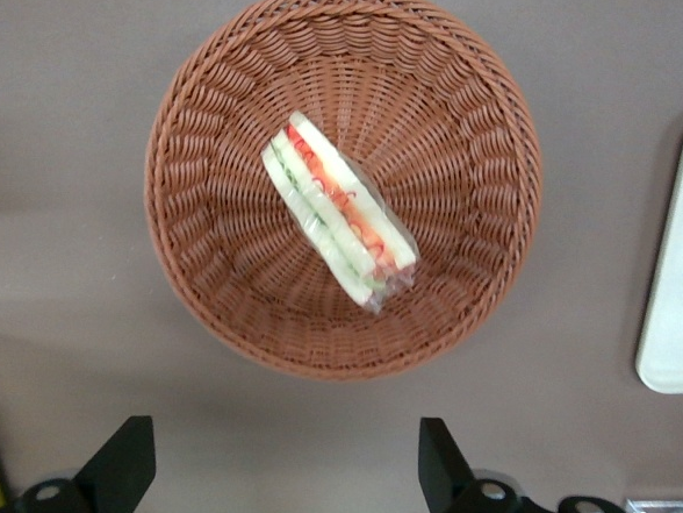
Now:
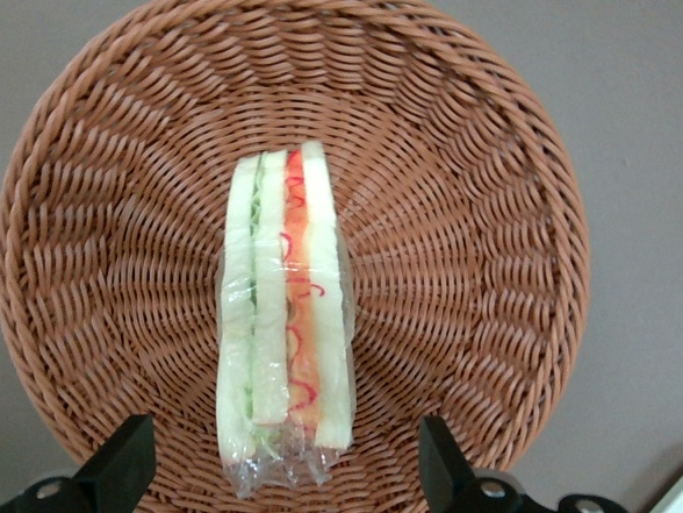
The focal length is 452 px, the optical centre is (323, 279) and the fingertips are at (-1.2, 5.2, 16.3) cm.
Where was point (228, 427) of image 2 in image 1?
[351, 288]
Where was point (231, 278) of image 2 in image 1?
[304, 220]
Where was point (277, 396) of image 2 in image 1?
[365, 258]
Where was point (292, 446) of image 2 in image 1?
[387, 275]
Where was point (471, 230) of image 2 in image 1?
[451, 124]
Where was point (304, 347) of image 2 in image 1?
[363, 227]
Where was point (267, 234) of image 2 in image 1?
[306, 184]
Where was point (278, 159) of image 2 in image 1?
[282, 137]
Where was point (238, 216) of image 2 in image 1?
[284, 186]
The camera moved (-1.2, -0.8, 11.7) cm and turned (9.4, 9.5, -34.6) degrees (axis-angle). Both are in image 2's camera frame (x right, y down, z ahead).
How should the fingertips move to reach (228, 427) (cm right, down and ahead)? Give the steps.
Same point in image 1: (351, 288)
Lens distortion: small
With the camera's turn undone = (351, 288) rotated by (-9.4, -9.5, 34.6) degrees = (248, 351)
Shift in y = 351 - 427 = -76 px
Pixels from centre = 351 - 279 = 72 px
Depth = (focal length * move down - pixels from centre * move ahead) / shift = (452 * (-0.8) - 72 * 11.7) / (-76) = (-361.6 - 842.4) / (-76) = -1204 / (-76) = 15.8 cm
Right of the camera = (x - centre x) * depth / focal length = (228 - 323) * 15.8 / 452 = -3.3 cm
Down from the camera = (y - centre y) * depth / focal length = (427 - 279) * 15.8 / 452 = 5.2 cm
Offset = (right, down, depth) - fingertips = (-3.3, 5.2, 15.8) - (-1.2, 5.2, 16.3) = (-2.1, 0.0, -0.5) cm
Would the fingertips close on that exact spot? maybe
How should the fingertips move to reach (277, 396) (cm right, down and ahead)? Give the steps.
Same point in image 1: (365, 258)
Lens distortion: small
With the camera's turn undone = (365, 258) rotated by (-9.4, -9.5, 34.6) degrees = (277, 334)
Shift in y = 334 - 396 = -62 px
Pixels from centre = 334 - 279 = 55 px
Depth = (focal length * move down - pixels from centre * move ahead) / shift = (452 * (-0.8) - 55 * 11.7) / (-62) = (-361.6 - 643.5) / (-62) = -1005.1 / (-62) = 16.2 cm
Right of the camera = (x - centre x) * depth / focal length = (277 - 323) * 16.2 / 452 = -1.6 cm
Down from the camera = (y - centre y) * depth / focal length = (396 - 279) * 16.2 / 452 = 4.2 cm
Offset = (right, down, depth) - fingertips = (-1.6, 4.2, 16.2) - (-1.2, 5.2, 16.3) = (-0.4, -1.0, -0.1) cm
Would the fingertips close on that exact spot? maybe
